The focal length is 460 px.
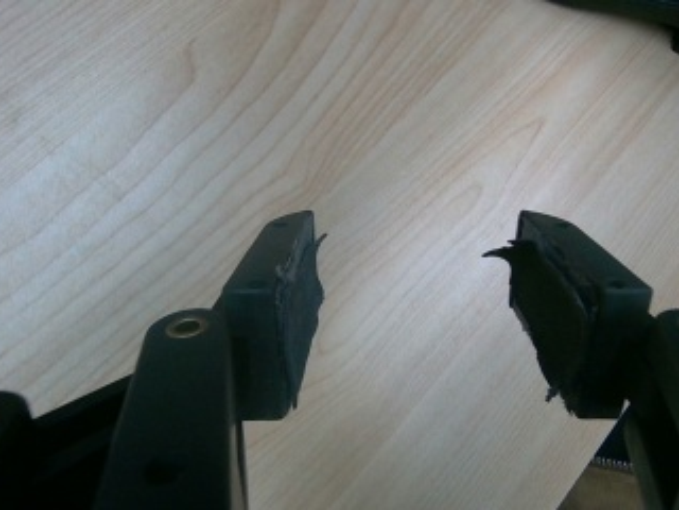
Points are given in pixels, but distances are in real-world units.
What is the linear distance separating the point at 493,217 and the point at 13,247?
0.196m

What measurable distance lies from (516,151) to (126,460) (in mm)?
208

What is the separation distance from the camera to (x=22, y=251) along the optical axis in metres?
0.185

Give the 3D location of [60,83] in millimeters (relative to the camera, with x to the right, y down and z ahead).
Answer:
(-110, -68, 193)

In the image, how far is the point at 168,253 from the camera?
0.191 m

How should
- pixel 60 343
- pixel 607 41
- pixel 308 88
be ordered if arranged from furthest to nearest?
1. pixel 607 41
2. pixel 308 88
3. pixel 60 343

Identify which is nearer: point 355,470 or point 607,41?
point 355,470

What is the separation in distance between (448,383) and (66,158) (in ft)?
0.595

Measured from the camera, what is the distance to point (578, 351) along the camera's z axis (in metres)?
0.076

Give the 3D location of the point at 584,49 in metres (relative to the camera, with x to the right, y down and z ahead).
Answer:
(0.126, -0.106, 0.225)

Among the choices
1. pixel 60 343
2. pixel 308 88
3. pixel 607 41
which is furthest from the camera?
pixel 607 41

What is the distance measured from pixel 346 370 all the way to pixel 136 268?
93 millimetres

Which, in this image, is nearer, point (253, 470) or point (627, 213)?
point (253, 470)

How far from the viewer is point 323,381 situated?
193 mm

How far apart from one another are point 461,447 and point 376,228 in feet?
0.338

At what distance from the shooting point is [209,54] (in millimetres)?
201

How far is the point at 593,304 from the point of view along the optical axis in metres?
0.073

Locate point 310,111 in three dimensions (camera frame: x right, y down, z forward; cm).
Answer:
(-1.2, -6.3, 20.4)

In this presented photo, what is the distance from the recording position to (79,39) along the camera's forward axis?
7.69 inches

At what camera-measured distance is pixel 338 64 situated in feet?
0.681

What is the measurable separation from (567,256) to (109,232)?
0.170 m

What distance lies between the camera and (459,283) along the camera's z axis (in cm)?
20.5

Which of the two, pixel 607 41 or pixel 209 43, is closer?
pixel 209 43
